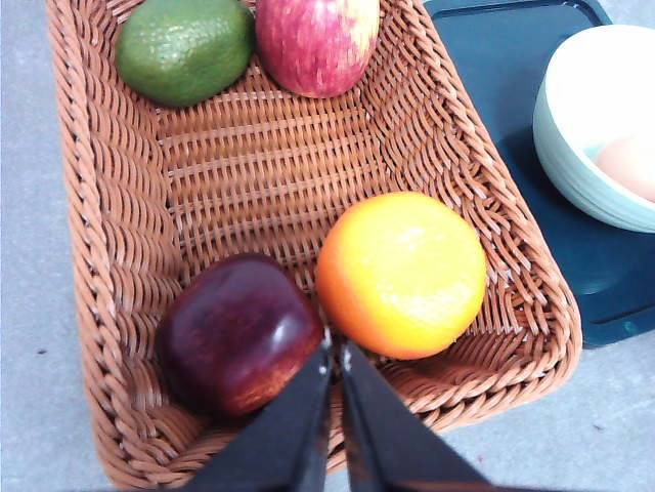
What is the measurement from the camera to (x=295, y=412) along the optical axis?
89 mm

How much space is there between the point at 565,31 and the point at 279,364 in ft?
1.175

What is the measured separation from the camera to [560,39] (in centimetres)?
37.2

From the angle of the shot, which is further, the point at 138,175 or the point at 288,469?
the point at 138,175

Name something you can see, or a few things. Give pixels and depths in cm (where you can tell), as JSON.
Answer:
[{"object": "wicker basket", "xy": [257, 154], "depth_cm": 27.7}, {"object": "green avocado", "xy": [184, 46], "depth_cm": 24.2}, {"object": "red apple", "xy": [314, 42], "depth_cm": 24.7}, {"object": "egg", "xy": [628, 164], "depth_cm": 32.0}, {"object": "dark red fruit", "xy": [236, 333], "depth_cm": 17.4}, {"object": "bowl", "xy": [573, 133]}]

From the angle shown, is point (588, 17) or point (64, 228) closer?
point (64, 228)

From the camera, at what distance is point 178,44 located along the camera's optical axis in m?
0.241

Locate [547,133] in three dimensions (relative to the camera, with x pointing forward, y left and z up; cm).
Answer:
(27.1, -12.0, 6.5)

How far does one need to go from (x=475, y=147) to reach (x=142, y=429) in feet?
0.631

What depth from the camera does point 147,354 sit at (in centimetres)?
18.7

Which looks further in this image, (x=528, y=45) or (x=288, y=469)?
(x=528, y=45)

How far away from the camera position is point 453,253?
7.82 inches

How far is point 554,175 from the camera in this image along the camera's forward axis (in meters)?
0.282

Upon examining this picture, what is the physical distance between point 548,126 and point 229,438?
0.232m

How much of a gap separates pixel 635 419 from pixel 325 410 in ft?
0.768

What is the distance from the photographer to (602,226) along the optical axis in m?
0.304

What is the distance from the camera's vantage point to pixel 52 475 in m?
0.207

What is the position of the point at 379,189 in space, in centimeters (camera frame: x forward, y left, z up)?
(28.1, -2.3, 3.4)
